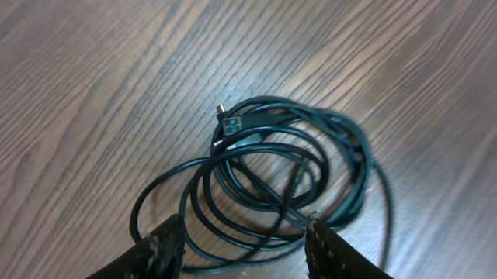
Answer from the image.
Describe the move, relative to the hand, that would put the fingertips at the plug at (226, 121). Measure in metres. 0.016 left; 0.001 up; 0.104 forward
Would you say the coil at (287, 178) is less than 0.3 m from the gripper's fingertips? Yes or no? yes
